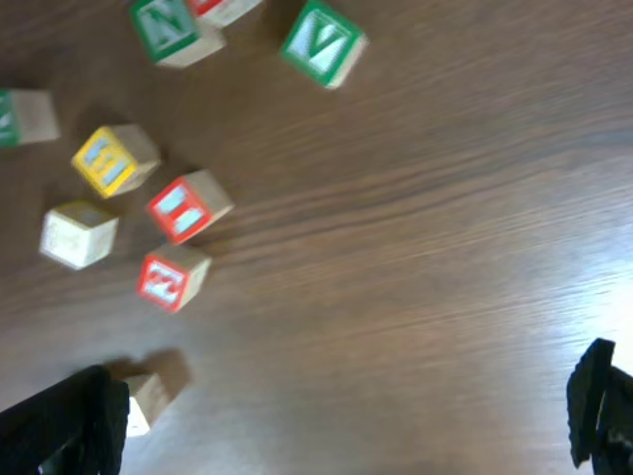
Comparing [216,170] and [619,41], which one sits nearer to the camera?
[619,41]

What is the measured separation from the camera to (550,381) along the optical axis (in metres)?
0.266

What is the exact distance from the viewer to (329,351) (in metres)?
0.293

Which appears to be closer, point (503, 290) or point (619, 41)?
point (619, 41)

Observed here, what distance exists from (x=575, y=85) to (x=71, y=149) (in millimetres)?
308

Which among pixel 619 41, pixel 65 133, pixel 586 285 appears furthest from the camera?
pixel 65 133

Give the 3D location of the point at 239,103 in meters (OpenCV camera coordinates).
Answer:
(-0.046, -0.080, 0.256)

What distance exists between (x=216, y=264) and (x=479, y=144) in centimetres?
18.1

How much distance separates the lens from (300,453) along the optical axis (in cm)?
32.4

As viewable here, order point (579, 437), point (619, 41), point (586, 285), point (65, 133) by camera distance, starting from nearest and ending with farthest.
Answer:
point (579, 437), point (619, 41), point (586, 285), point (65, 133)

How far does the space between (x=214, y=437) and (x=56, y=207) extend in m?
0.206

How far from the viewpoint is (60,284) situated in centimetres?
32.4

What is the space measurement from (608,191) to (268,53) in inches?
8.02

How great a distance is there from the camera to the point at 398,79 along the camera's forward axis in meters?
0.234

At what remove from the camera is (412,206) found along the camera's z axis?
25.2cm

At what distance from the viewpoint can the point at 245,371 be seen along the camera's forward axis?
312 mm

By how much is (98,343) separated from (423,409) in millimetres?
249

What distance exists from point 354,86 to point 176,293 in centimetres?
16.4

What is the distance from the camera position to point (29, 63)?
0.277 m

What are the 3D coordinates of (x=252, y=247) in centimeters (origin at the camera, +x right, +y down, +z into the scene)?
(-4.2, 0.6, 28.2)

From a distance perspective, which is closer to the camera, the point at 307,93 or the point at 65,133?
the point at 307,93

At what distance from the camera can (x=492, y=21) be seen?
0.710 feet

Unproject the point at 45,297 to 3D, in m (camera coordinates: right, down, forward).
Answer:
(-0.208, 0.046, 0.331)
